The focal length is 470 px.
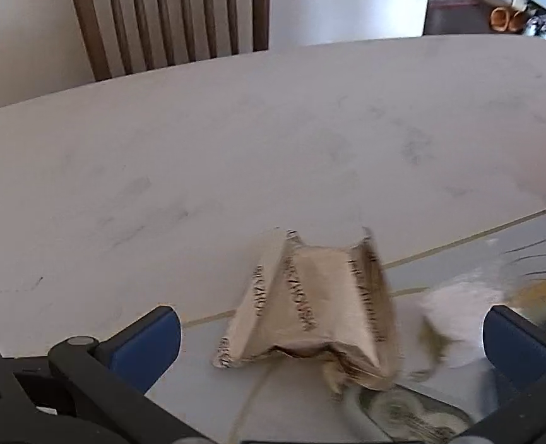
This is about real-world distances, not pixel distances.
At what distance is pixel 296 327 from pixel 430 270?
0.109 metres

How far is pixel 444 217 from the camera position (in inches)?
12.95

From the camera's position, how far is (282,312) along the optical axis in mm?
250

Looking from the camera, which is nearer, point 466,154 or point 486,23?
point 466,154

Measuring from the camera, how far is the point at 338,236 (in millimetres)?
322

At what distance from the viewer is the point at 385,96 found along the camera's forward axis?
17.11 inches

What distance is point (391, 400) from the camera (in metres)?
0.227

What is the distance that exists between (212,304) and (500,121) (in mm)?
315

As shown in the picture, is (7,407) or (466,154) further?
(466,154)

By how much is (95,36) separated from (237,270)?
841 millimetres

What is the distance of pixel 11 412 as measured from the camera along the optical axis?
6.8 cm

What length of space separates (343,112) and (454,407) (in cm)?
27.9

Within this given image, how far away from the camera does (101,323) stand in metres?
0.282

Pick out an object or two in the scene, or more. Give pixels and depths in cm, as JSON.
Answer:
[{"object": "crumpled tan paper packet", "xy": [316, 311], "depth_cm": 24.1}, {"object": "counter", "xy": [149, 168], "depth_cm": 37.5}]

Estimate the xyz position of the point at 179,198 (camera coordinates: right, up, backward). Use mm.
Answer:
(-70, 17, -351)

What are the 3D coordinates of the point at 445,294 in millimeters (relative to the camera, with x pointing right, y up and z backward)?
(98, -42, -257)

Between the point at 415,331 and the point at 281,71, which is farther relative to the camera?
the point at 281,71

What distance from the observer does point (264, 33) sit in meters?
1.070
